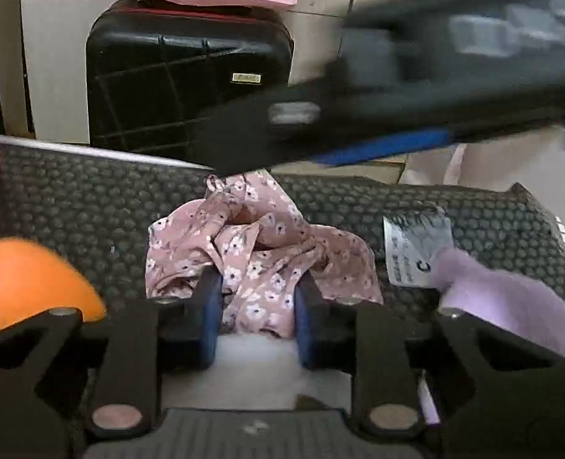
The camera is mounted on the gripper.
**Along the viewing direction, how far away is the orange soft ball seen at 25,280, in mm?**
145

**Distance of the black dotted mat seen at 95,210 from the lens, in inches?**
8.8

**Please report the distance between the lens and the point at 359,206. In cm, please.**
25.2

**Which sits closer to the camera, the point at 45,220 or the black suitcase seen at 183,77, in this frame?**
point at 45,220

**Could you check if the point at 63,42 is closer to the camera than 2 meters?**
yep

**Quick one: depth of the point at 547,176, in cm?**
78.6

